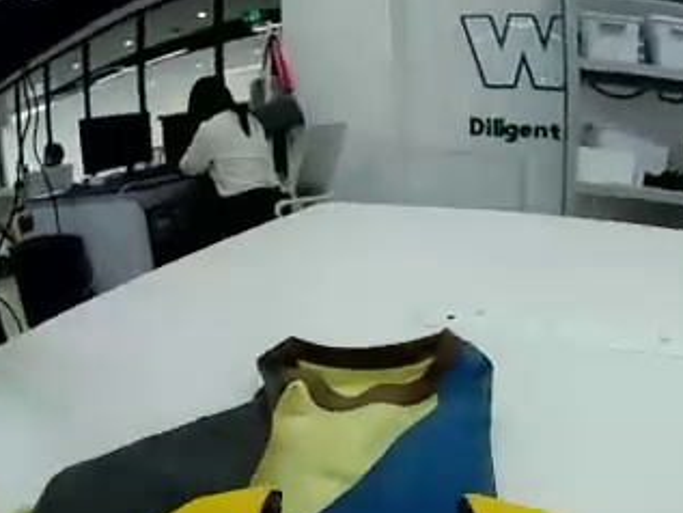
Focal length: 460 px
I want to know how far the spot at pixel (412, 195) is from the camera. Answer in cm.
118.0 cm
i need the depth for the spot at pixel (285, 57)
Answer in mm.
2566 mm
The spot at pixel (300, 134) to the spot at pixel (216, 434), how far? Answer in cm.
252.3 cm
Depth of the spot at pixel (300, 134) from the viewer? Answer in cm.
261.4 cm
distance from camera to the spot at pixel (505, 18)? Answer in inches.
88.0 in
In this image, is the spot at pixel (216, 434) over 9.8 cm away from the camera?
Yes
